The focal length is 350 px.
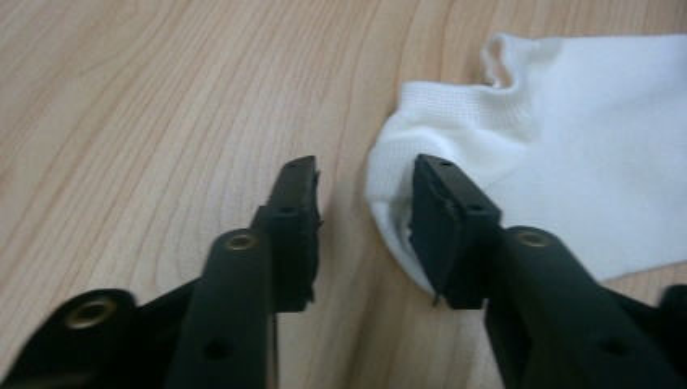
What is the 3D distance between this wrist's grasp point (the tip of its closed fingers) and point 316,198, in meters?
0.02

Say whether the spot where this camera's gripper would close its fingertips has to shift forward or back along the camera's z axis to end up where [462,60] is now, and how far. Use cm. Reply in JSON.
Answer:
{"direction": "forward", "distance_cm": 2.0}

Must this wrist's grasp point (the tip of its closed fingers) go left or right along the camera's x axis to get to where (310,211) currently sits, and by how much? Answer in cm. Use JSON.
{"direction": "left", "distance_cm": 1.8}

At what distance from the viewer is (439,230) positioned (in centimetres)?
8.2

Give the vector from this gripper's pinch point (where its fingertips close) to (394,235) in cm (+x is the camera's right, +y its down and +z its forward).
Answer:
(0.5, 1.0, -1.1)

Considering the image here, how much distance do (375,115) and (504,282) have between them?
0.08 meters

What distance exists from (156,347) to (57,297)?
2.87 inches

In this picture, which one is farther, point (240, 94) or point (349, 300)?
point (240, 94)

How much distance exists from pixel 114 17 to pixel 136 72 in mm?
33

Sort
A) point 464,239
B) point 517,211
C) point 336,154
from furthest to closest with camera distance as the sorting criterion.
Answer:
point 336,154
point 517,211
point 464,239

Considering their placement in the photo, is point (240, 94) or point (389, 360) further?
point (240, 94)

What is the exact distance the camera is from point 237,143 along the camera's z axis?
124 mm

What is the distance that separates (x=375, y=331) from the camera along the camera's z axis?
101 mm

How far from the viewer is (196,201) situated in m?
0.12

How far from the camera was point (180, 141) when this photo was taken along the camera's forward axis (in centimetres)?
12.6

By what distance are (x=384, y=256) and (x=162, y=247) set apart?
0.07m

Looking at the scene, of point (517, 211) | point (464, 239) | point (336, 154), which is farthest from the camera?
point (336, 154)

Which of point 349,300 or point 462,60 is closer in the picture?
point 349,300

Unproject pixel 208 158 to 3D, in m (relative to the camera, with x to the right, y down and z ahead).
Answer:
(-0.047, -0.013, 0.123)

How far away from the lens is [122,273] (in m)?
0.11

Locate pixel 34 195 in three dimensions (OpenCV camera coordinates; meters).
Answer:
(-0.107, 0.000, 0.121)

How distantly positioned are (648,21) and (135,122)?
19.8 cm

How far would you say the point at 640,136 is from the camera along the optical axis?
0.328 ft

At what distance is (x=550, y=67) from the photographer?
4.47 inches

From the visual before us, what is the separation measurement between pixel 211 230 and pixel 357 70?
0.255ft

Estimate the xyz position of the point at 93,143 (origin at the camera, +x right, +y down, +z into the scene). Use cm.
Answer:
(-9.1, -1.9, 12.7)

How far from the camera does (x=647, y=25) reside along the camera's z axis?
0.436 feet
